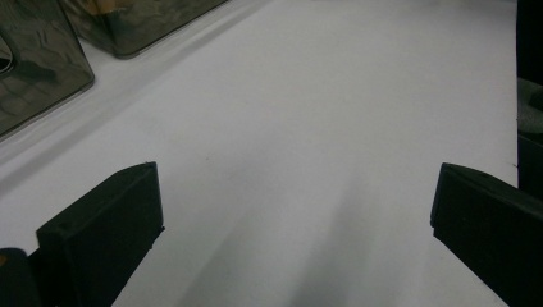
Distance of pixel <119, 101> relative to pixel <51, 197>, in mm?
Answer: Around 70mm, point to point.
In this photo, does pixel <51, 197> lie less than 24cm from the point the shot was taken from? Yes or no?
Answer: yes
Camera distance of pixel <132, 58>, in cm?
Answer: Its depth is about 20.4cm.
